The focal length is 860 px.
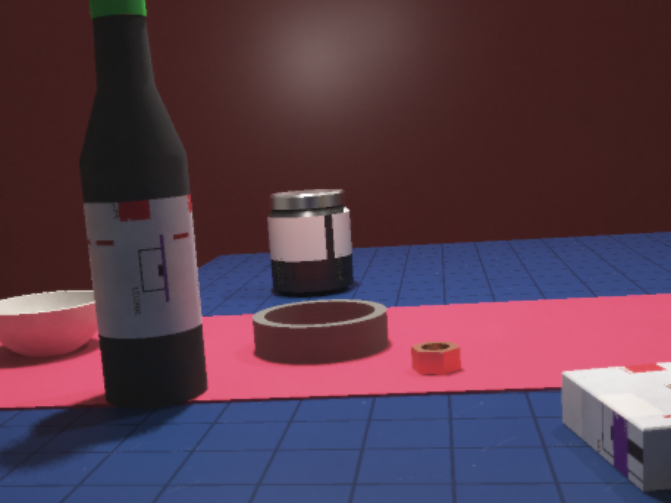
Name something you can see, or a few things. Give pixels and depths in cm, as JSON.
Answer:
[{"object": "jar", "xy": [310, 242], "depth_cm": 77.7}, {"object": "bowl", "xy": [43, 326], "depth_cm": 58.4}]

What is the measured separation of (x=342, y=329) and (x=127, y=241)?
0.154 m

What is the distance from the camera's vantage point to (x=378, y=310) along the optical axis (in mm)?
580

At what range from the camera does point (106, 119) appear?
1.505 feet

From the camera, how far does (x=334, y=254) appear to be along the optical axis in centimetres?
78.5

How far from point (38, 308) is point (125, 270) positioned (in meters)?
0.236

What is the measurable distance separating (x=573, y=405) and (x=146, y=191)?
242 mm

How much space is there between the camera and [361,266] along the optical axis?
3.150ft

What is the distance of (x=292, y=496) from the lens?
0.345 metres

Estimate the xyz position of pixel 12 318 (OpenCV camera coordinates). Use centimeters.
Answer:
(-22.3, 4.7, 58.1)

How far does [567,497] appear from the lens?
33.0 cm

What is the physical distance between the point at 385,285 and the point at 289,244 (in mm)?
108

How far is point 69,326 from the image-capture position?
593 millimetres

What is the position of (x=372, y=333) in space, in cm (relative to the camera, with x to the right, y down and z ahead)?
(2.4, 5.3, 55.6)

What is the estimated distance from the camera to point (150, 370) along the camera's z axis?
46.8 cm
